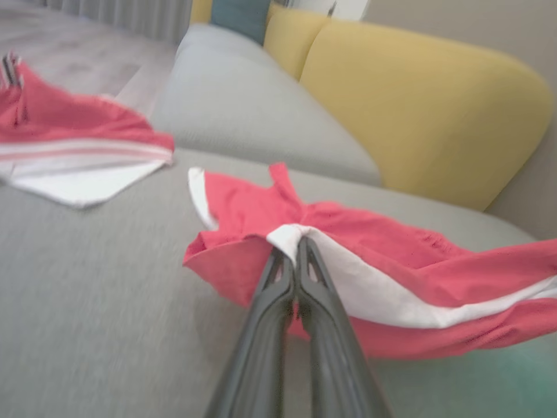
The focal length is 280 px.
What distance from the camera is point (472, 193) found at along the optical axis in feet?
2.356

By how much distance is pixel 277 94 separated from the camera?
2.879 feet

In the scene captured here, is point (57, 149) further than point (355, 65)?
No

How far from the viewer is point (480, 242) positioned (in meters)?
0.426

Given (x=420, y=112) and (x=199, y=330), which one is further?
(x=420, y=112)

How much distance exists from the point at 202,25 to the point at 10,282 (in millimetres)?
2467

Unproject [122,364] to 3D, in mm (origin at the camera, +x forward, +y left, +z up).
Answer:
(156, 87, -87)

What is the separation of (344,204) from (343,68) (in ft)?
3.014

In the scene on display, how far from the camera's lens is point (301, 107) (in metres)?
0.888

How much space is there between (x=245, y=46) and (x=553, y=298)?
193.6cm

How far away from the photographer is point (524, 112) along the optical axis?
60.4 centimetres

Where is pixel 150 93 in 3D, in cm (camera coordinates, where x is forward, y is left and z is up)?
(165.1, 72.0, 65.3)

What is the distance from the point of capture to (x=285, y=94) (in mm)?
932

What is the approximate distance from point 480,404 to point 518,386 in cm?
5.8

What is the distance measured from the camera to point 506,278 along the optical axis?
195mm

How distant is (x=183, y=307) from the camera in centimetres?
19.3

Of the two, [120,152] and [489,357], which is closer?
[489,357]

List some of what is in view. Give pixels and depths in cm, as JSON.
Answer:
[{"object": "garment", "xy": [248, 198], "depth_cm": 28.9}]
